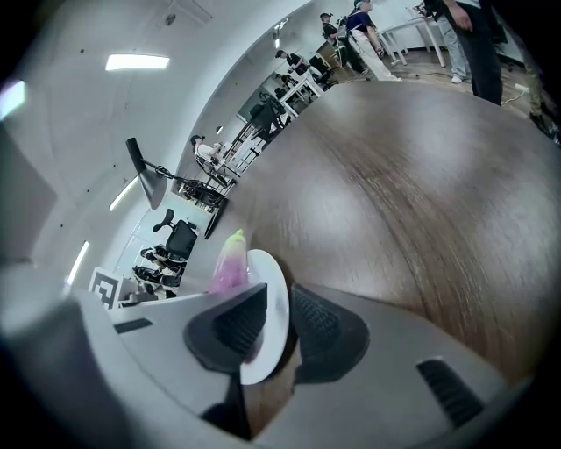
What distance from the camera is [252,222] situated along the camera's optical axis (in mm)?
251

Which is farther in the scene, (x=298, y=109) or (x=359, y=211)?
(x=298, y=109)

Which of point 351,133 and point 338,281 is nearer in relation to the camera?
point 338,281

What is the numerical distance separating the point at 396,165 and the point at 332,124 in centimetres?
17.6

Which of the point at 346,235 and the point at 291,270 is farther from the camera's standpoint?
the point at 291,270

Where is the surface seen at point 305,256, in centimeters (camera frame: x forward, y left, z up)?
(12.0, -2.4, -3.3)

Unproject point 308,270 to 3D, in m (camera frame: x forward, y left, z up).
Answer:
(0.110, -0.024, -0.043)

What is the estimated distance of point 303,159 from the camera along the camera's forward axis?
222 millimetres

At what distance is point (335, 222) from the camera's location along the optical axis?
0.378 ft

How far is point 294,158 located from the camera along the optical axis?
25.1 centimetres

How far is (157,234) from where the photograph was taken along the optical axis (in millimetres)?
3346

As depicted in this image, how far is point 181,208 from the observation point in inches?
160.43

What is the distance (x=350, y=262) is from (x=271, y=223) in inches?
5.16

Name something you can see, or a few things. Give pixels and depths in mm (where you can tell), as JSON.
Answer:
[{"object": "eggplant", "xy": [230, 260], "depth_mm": 154}, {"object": "plate", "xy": [270, 302]}]

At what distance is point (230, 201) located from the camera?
52.6cm

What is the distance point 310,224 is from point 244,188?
1.186ft

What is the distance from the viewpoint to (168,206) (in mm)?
3785

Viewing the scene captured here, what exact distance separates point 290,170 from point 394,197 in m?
0.19
